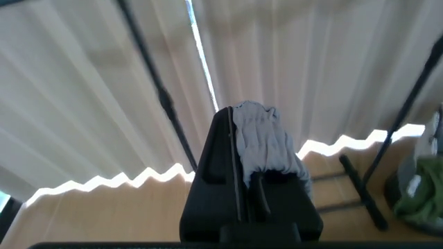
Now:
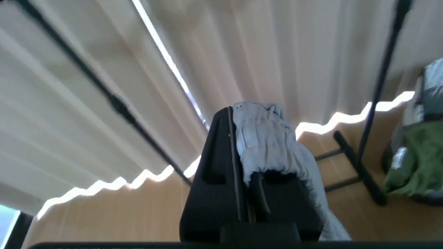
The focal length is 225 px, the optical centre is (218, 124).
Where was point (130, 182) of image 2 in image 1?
[132, 179]
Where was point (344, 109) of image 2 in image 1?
[351, 133]
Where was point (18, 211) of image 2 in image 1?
[8, 195]
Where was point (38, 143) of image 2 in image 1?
[50, 127]
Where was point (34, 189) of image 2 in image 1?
[31, 174]
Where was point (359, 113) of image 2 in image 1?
[364, 139]
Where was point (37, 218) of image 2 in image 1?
[26, 206]
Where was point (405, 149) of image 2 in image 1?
[420, 178]
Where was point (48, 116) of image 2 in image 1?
[69, 101]
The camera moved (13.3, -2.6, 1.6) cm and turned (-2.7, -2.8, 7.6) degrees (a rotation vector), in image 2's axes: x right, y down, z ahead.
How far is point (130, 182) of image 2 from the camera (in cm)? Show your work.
Match in image 1: (132, 179)
Lens distortion: small
Corrected for the turn = (132, 179) rotated by (2.7, 2.8, -7.6) degrees = (152, 177)
Shift in x = 152 - 130 = 22 px
Pixels from centre = 152 - 218 = -66 px
Depth = (focal length * move right - pixels from centre * move ahead) / shift = (225 * 13.3 - (-66) * 1.6) / 22 = (2992.5 - (-105.6)) / 22 = 3098.1 / 22 = 140.8 cm
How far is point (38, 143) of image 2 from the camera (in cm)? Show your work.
Match in image 1: (50, 127)
Lens distortion: small
Corrected for the turn = (50, 127) rotated by (2.7, 2.8, -7.6) degrees = (68, 137)
Shift in x = 68 - 38 = 30 px
Pixels from centre = 68 - 218 = -150 px
Depth = (focal length * move right - pixels from centre * move ahead) / shift = (225 * 13.3 - (-150) * 1.6) / 30 = (2992.5 - (-240)) / 30 = 3232.5 / 30 = 107.8 cm
